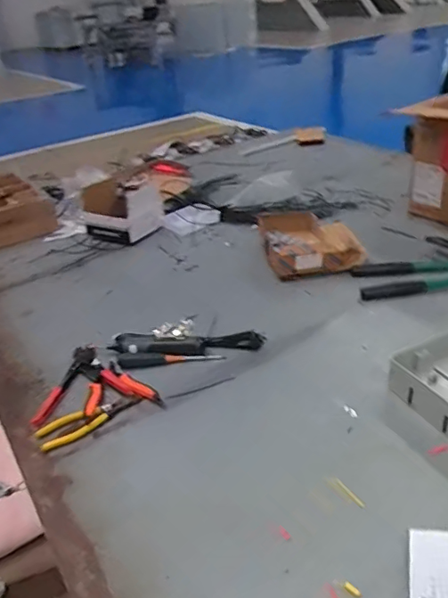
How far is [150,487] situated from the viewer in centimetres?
67.6

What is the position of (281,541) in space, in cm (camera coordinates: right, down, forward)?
(6.7, 28.4, 60.7)

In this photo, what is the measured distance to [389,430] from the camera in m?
0.744

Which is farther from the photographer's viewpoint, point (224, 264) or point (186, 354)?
point (224, 264)

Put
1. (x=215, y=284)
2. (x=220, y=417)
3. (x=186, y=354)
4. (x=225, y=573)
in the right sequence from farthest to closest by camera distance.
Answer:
(x=215, y=284) > (x=186, y=354) > (x=220, y=417) > (x=225, y=573)

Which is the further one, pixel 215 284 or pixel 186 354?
pixel 215 284

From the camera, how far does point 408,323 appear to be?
37.52 inches

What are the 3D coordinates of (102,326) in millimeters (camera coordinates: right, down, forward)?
(-262, 60, 1134)

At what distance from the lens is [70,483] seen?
2.282ft

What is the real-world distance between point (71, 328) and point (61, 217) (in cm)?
49.2

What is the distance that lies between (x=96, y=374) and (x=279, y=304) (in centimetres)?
39.7

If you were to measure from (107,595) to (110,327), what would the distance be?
2.092 ft

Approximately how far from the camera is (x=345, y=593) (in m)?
0.549

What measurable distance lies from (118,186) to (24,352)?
569mm

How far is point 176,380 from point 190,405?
0.064m

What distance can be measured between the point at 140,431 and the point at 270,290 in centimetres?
45.1

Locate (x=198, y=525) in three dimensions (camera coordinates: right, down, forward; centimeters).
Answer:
(-3.1, 27.5, 63.0)

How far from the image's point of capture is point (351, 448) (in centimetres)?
71.7

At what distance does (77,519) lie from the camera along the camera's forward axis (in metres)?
0.647

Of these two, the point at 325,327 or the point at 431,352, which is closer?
the point at 431,352

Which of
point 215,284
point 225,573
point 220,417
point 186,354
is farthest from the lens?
point 215,284

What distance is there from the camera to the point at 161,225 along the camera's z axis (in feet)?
4.473

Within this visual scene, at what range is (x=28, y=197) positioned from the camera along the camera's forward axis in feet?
4.731
